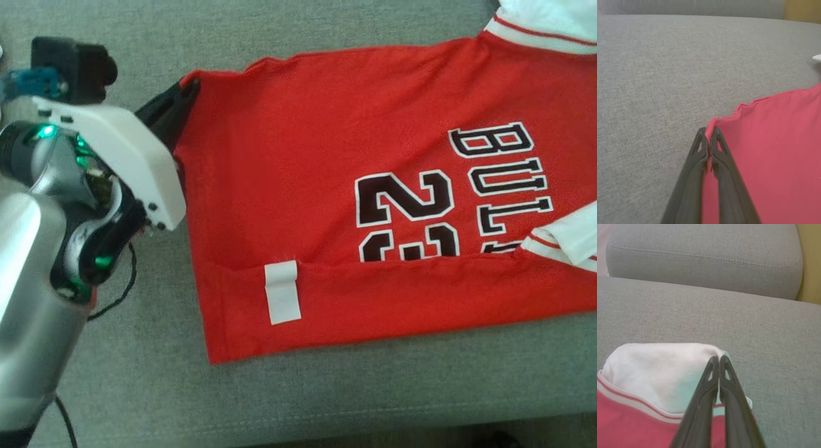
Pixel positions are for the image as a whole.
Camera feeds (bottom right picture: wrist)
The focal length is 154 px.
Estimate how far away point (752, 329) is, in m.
0.224
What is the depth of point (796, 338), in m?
0.220
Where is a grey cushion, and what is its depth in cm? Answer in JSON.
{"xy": [704, 255], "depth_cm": 38.3}
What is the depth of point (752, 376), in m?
0.184
